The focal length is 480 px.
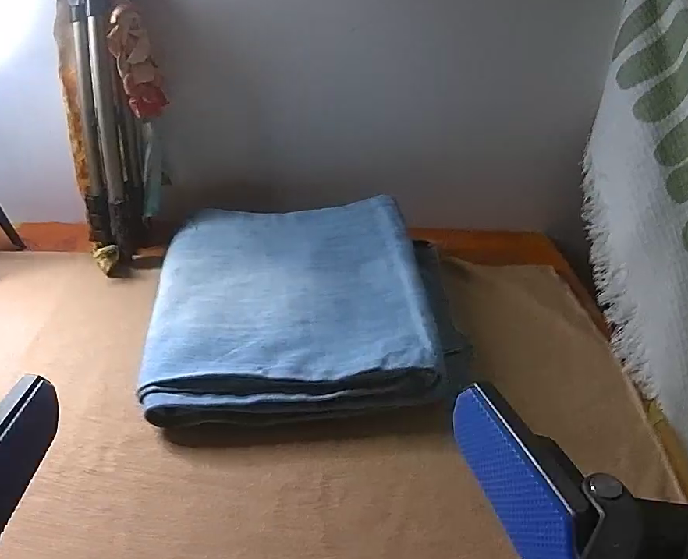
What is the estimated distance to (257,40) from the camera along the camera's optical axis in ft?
1.495

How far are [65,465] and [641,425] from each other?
0.464m

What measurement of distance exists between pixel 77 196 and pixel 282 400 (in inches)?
14.93

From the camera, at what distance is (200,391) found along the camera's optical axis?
0.327 metres

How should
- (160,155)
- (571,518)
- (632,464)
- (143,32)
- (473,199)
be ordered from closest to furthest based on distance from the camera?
(571,518) < (632,464) < (143,32) < (160,155) < (473,199)

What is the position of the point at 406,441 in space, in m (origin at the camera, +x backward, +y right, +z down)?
(-0.344, 0.049, 0.118)

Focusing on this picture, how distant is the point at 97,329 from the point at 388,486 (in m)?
0.285

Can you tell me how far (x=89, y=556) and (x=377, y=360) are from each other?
23.3 centimetres

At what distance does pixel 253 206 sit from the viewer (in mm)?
564

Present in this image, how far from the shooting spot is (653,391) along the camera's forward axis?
381 mm

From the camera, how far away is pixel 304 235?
472 millimetres

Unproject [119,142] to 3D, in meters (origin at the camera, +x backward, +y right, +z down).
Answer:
(-0.433, -0.219, -0.136)

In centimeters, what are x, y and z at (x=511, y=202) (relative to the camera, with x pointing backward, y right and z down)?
(-60.2, 22.0, -9.5)

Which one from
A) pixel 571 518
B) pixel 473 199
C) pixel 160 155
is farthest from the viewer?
pixel 473 199

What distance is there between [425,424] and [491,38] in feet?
1.336

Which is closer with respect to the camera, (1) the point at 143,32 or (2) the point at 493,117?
(1) the point at 143,32

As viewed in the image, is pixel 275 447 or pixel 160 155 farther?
pixel 160 155

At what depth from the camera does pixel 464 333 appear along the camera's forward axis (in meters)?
0.447

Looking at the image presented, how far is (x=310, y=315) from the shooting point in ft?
1.250

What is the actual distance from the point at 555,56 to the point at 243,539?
1.886ft

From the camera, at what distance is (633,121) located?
450 millimetres

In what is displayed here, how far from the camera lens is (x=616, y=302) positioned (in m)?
0.474

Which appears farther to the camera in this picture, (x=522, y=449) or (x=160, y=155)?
(x=160, y=155)
